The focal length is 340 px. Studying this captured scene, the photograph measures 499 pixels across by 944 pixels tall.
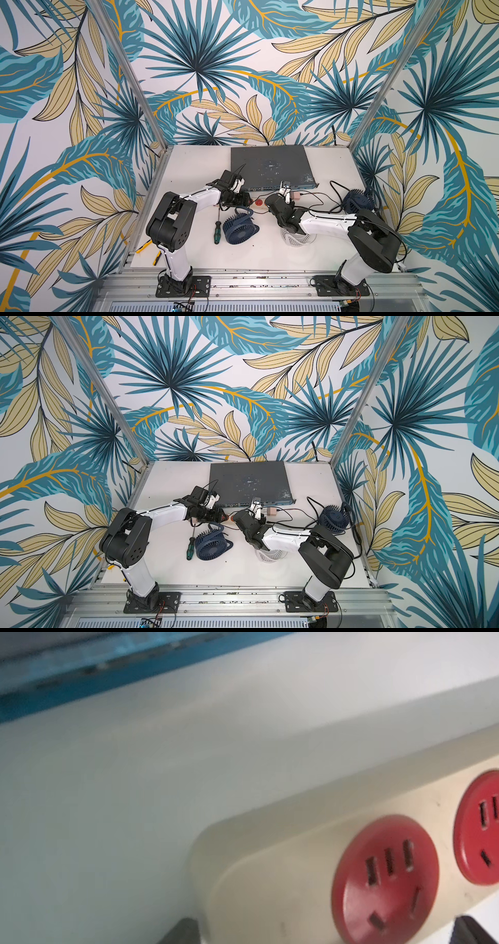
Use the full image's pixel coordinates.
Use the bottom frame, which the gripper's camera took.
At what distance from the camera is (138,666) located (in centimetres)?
9.4

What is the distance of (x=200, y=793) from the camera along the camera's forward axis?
0.108 metres

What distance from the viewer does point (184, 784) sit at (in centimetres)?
10.6

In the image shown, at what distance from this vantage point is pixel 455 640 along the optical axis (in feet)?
0.406

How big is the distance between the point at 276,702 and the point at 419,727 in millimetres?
62

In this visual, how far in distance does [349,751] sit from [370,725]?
13 mm

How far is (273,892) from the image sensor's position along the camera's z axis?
8.8 cm

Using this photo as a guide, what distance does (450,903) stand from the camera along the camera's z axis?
10.6cm

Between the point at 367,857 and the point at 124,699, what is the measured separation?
7.5 cm

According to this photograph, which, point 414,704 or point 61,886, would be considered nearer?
point 61,886

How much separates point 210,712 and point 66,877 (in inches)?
2.08

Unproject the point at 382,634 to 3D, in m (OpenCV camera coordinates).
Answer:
(0.049, -0.053, 0.114)

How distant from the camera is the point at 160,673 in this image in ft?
0.321

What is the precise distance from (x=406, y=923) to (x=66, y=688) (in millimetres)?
107

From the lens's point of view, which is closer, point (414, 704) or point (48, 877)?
point (48, 877)

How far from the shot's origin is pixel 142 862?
107 mm

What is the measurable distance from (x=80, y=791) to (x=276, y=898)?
0.182ft

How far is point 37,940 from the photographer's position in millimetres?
104

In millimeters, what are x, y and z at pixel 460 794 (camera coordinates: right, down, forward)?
(67, 2, 100)

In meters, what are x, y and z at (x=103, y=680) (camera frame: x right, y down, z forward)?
(-0.035, -0.026, 0.093)
